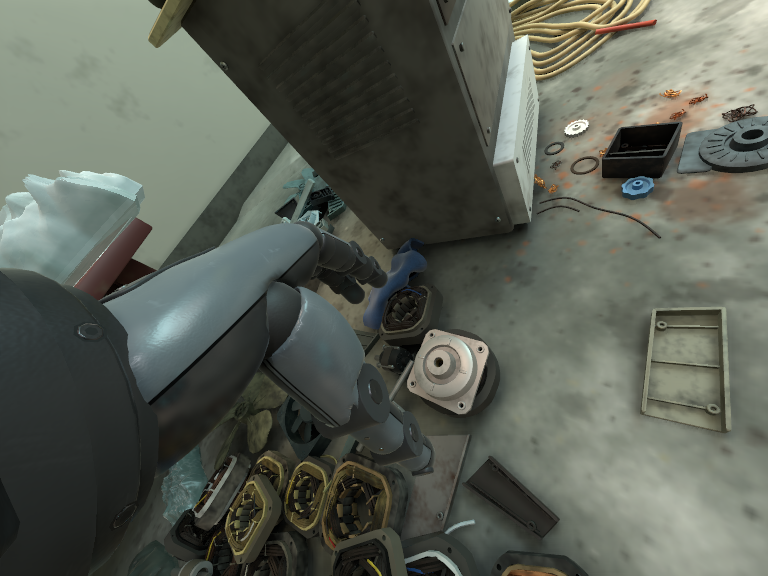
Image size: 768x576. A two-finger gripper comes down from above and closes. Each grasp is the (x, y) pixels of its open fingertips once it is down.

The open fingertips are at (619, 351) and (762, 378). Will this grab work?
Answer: Yes

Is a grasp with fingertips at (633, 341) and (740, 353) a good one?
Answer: Yes

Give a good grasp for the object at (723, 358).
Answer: [[628, 354], [747, 375]]

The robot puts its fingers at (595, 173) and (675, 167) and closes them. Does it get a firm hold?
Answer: Yes

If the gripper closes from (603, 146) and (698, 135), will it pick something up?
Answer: Yes

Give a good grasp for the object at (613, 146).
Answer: [[594, 168], [679, 167]]

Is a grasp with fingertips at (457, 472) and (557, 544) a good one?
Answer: No

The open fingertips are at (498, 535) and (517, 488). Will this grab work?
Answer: No

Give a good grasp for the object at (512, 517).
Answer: [[501, 523], [507, 493]]

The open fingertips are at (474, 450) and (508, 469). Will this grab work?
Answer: No

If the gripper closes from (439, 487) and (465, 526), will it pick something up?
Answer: Yes

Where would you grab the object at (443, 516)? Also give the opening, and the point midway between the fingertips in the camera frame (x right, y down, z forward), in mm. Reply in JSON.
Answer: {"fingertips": [[437, 487], [469, 507]], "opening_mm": 34, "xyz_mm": [68, 207, 278]}

